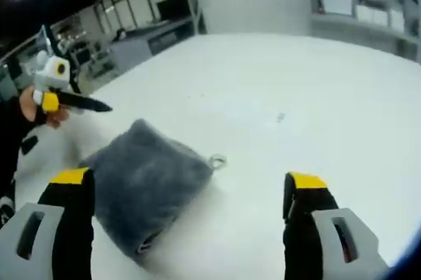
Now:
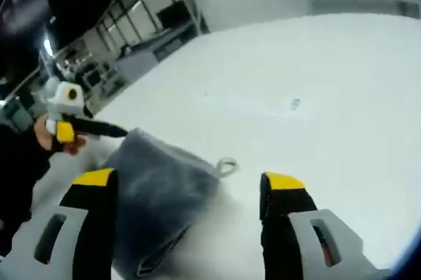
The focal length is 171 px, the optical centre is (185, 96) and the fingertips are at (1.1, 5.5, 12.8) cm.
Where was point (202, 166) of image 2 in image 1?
[200, 159]
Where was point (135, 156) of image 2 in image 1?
[140, 144]
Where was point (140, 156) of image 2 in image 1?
[145, 145]
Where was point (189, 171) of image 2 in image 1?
[189, 163]
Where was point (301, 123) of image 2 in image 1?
[288, 133]
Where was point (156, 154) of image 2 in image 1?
[160, 144]
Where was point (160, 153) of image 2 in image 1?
[163, 144]
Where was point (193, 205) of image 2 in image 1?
[191, 192]
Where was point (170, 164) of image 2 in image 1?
[172, 155]
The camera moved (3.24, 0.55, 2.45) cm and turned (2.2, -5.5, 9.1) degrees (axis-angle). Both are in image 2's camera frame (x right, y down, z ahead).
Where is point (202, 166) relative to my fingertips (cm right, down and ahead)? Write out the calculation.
In image 1: (200, 159)
Lens distortion: small
Corrected for the turn = (200, 159) rotated by (-2.2, 5.5, -9.1) degrees = (228, 163)
Parallax in x = 228 - 202 = 26 px
Pixels from centre = 228 - 185 = 43 px
Depth = (focal length * move right - pixels from centre * move ahead) / parallax = (171 * 3.24 - 43 * 2.45) / 26 = (554.04 - 105.35) / 26 = 448.69 / 26 = 17.3 cm
Right of the camera ≈ 1.9 cm
Down from the camera ≈ 7.6 cm
From the fingertips = (right, down, depth) - fingertips = (1.9, 7.6, 17.3) - (1.1, 5.5, 12.8) = (0.8, 2.1, 4.5) cm
Between the fingers? no
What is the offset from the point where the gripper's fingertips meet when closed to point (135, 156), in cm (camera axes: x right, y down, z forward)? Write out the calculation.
In image 1: (140, 144)
Lens distortion: small
Corrected for the turn = (140, 144) rotated by (-2.2, 5.5, -9.1) degrees = (165, 155)
Parallax in x = 165 - 135 = 30 px
Pixels from centre = 165 - 185 = -20 px
Depth = (focal length * move right - pixels from centre * move ahead) / parallax = (171 * 3.24 - (-20) * 2.45) / 30 = (554.04 - (-49)) / 30 = 603.04 / 30 = 20.1 cm
Right of the camera ≈ -6.2 cm
Down from the camera ≈ 7.7 cm
From the fingertips = (right, down, depth) - fingertips = (-6.2, 7.7, 20.1) - (1.1, 5.5, 12.8) = (-7.3, 2.2, 7.3) cm
Between the fingers? no
